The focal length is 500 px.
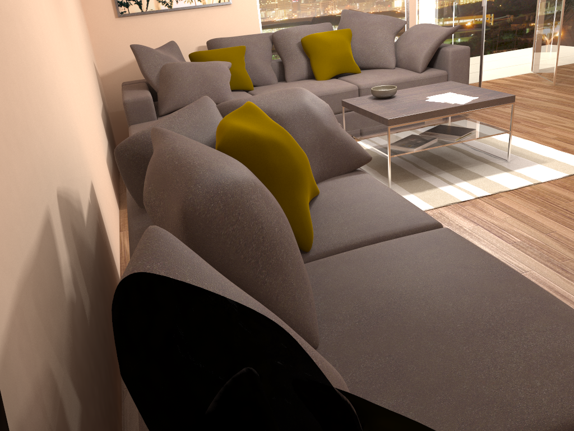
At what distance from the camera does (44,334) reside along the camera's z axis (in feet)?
3.94

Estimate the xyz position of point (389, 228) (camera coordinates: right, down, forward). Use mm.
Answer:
(425, 55, 2065)

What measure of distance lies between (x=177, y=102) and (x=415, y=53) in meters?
2.53

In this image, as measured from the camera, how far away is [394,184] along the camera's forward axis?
12.9 ft

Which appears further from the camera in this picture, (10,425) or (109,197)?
(109,197)

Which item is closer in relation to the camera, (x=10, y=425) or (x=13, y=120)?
(x=10, y=425)

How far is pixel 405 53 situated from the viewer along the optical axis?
17.5 ft

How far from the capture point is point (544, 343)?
1337mm

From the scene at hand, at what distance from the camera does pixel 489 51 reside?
10.5 metres

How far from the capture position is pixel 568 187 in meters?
3.56

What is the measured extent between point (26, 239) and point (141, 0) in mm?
4872

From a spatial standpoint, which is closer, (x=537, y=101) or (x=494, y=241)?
(x=494, y=241)

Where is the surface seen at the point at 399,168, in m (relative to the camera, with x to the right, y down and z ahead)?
(0.96, -0.40, 4.26)

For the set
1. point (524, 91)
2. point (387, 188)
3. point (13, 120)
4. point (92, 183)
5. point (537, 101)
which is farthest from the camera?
point (524, 91)

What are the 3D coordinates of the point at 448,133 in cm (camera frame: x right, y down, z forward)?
(132, -67, 407)

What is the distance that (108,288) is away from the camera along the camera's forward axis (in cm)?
245

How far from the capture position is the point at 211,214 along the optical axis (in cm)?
122

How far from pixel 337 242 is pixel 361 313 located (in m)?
0.52

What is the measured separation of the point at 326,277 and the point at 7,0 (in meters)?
1.42

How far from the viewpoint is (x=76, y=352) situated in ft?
4.88

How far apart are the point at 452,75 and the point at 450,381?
461 cm

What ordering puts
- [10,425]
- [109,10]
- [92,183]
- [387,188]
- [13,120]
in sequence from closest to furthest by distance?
1. [10,425]
2. [13,120]
3. [387,188]
4. [92,183]
5. [109,10]

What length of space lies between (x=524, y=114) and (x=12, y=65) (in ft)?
17.1
